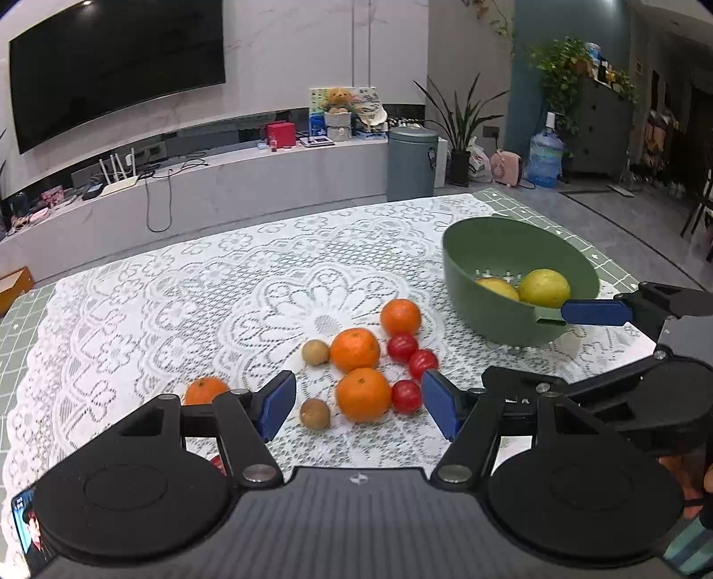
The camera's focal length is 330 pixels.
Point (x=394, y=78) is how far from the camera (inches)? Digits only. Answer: 64.8
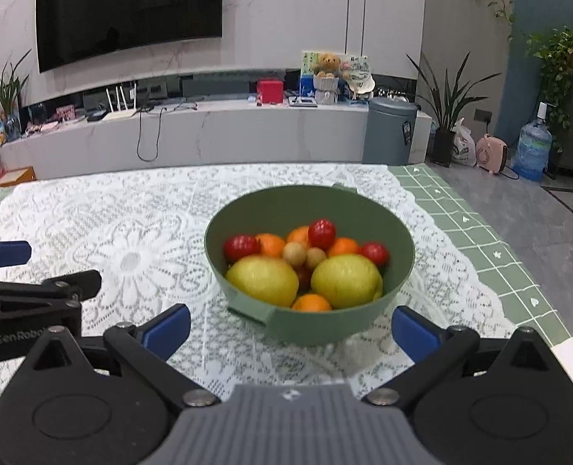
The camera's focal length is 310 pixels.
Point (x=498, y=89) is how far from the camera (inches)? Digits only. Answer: 67.7
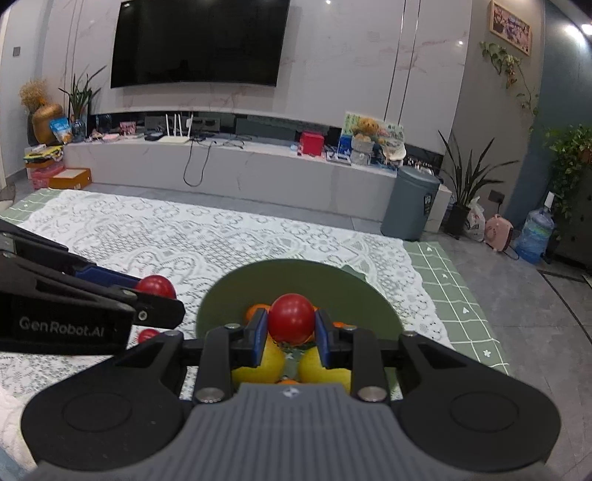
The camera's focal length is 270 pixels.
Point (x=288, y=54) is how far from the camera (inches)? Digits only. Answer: 54.8
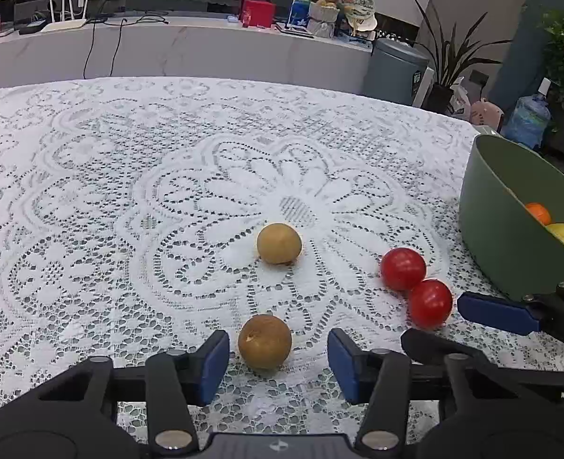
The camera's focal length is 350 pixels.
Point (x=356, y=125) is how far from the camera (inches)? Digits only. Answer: 16.9
